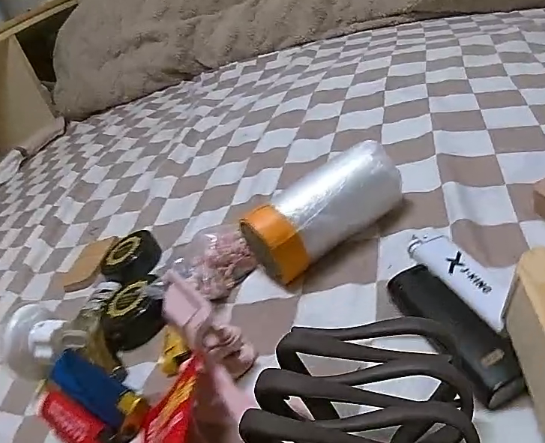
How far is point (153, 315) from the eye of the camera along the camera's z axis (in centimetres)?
26.1

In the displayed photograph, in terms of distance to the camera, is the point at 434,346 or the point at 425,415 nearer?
the point at 425,415

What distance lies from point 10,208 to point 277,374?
0.670 metres

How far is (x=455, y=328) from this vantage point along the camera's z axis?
165 mm

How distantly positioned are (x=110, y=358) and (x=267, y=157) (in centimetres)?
21.3

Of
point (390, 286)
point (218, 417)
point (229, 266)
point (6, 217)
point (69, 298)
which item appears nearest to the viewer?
point (218, 417)

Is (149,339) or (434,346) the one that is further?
(149,339)

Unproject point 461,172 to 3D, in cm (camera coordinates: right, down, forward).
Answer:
(11.4, -3.5, 27.1)

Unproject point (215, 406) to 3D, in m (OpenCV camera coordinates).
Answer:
(-0.023, 0.069, 0.166)

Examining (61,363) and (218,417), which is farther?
(61,363)

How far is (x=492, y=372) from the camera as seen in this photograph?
5.56 inches

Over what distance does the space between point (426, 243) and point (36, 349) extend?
9.27 inches

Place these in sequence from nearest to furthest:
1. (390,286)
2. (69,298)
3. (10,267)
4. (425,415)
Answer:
1. (425,415)
2. (390,286)
3. (69,298)
4. (10,267)

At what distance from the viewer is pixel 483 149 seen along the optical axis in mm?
285

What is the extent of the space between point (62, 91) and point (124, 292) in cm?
82.8

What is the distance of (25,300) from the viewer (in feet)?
1.297

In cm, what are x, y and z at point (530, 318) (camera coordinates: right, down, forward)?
(8.3, 2.8, 13.1)

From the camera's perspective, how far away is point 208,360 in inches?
7.02

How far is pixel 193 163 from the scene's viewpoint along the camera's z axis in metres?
0.461

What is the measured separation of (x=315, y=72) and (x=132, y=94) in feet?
1.461

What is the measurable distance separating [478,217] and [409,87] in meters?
0.225

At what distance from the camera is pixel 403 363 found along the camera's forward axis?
115mm

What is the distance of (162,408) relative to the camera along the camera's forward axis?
0.630 feet
